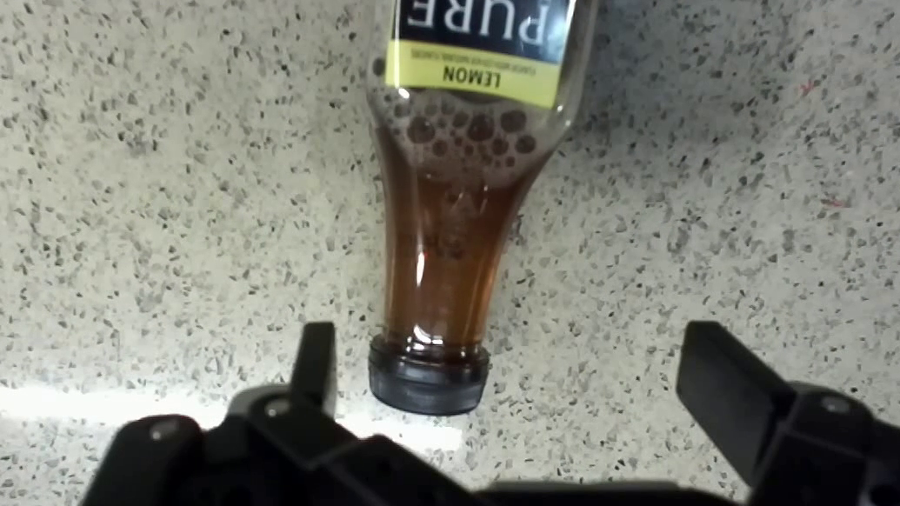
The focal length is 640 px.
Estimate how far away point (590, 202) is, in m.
0.252
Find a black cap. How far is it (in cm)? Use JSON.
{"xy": [422, 386], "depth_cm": 19.8}
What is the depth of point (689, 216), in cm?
25.5
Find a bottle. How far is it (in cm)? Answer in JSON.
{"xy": [483, 32], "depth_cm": 17.5}
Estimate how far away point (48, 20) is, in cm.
23.0
